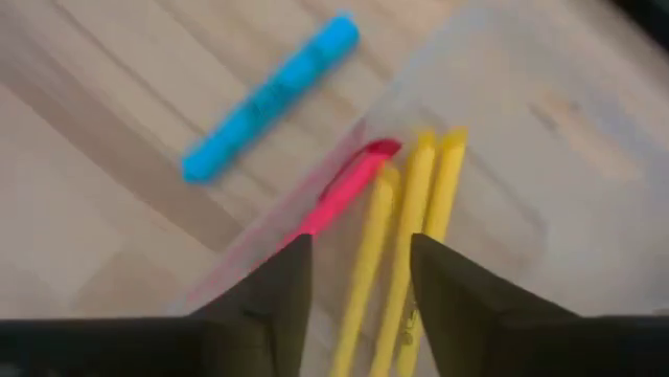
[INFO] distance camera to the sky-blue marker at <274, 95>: 7 inches
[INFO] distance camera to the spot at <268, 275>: 3 inches
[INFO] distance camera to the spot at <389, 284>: 8 inches
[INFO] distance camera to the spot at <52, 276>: 7 inches
